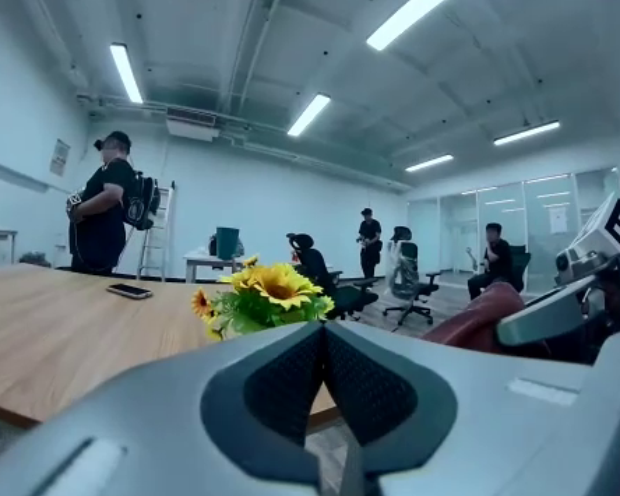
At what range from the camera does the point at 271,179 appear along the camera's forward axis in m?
4.42

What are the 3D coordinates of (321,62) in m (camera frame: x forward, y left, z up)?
(2.502, -0.152, 2.852)

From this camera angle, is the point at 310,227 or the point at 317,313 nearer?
the point at 317,313

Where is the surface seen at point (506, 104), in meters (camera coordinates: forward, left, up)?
(2.542, -3.861, 2.699)

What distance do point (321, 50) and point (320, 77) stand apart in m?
0.56

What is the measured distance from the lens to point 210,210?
3913 millimetres

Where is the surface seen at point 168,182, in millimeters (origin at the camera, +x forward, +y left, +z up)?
(3534, 2760, 1191)

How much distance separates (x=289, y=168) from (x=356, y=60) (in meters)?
2.68

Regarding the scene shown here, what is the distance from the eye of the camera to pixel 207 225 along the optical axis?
3.90m

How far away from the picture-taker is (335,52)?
2291 mm

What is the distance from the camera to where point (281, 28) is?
1.88 meters

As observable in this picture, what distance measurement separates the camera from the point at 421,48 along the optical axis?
2014 millimetres

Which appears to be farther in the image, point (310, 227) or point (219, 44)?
point (310, 227)

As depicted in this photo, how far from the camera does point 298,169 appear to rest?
468.0 centimetres

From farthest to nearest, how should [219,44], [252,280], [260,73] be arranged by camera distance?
[260,73] → [219,44] → [252,280]

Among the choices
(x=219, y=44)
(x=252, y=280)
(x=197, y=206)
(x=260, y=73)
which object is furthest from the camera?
(x=197, y=206)

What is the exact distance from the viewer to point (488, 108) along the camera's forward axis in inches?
113.61

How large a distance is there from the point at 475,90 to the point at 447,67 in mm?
907

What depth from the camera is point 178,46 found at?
6.117ft

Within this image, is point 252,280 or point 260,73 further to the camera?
point 260,73

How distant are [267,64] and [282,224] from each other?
10.077 feet

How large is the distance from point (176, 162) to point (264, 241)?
7.863ft

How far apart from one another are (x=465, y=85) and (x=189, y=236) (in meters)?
5.93
